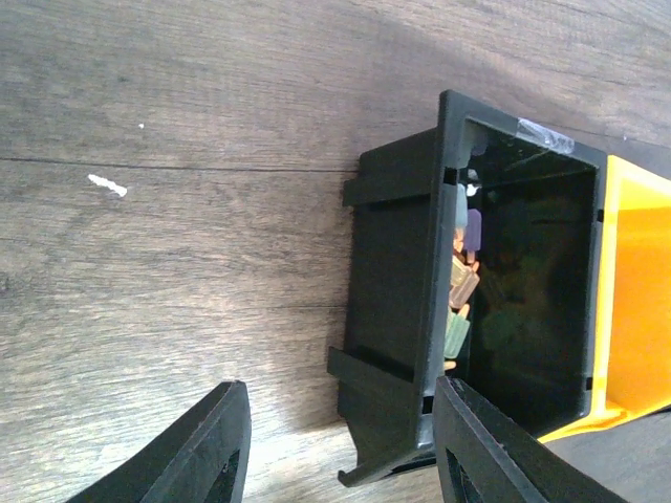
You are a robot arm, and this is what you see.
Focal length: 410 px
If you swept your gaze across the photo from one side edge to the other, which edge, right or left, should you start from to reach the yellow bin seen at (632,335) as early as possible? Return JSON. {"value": "right"}
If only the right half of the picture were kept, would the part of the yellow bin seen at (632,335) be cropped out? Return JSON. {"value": "no"}
